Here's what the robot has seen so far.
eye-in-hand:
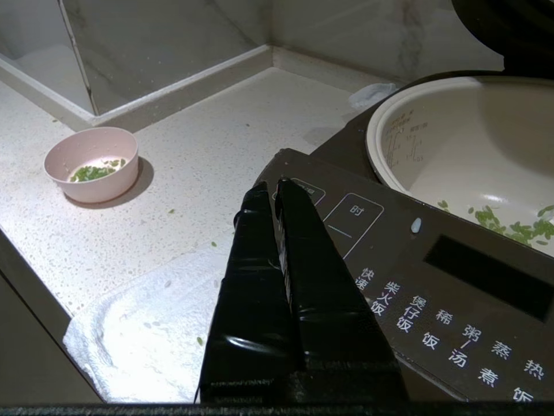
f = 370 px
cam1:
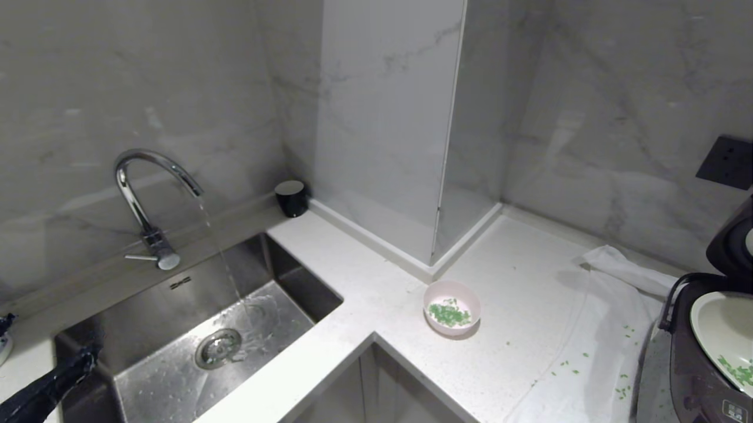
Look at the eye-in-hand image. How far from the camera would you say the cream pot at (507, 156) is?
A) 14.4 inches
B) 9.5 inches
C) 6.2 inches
A

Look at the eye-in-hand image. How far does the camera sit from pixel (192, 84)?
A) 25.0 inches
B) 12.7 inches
A

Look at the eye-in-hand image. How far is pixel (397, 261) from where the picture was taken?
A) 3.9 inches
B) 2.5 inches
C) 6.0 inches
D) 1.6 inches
C

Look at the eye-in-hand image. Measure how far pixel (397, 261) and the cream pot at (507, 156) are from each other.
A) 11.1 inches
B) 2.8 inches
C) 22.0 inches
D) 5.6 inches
A

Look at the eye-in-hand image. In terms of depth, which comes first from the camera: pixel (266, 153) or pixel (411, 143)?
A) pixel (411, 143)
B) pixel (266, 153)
A

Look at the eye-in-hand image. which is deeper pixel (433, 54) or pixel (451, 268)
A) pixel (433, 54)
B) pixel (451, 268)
A

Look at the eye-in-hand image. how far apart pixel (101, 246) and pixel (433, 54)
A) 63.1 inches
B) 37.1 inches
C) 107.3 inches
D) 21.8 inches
D

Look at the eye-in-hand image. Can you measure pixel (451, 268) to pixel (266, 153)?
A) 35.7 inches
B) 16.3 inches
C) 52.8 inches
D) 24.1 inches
B

